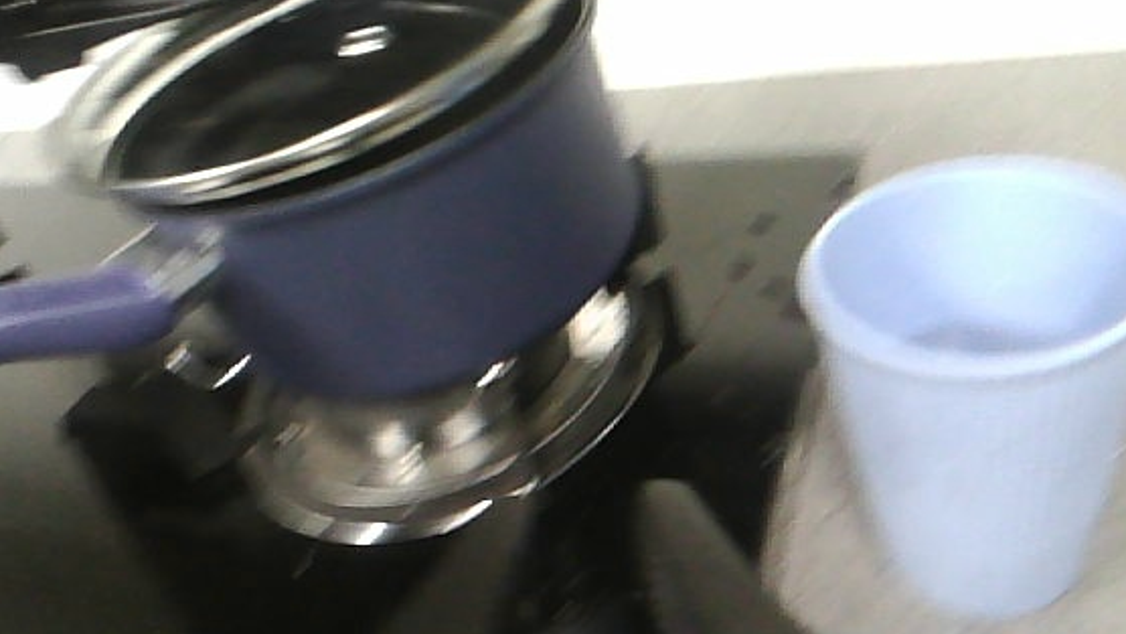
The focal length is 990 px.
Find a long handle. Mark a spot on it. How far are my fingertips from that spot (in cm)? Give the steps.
Where the fingertips would meet: pixel (594, 560), depth ≈ 11.7 cm
Long handle: pixel (110, 306), depth ≈ 28.0 cm
Forward = object depth − fingertip depth = 28.0 − 11.7 = 16.3 cm
Right of the fingertips ≈ -13.5 cm
Down from the fingertips ≈ -2.7 cm
Straight-line distance = √(forward² + right² + down²) = √(16.3² + (-13.5)² + (-2.7)²) = 21.3 cm
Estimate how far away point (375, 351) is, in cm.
30.6
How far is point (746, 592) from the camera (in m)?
0.089
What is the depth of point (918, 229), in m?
0.278
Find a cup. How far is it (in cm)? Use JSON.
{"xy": [983, 296], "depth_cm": 28.3}
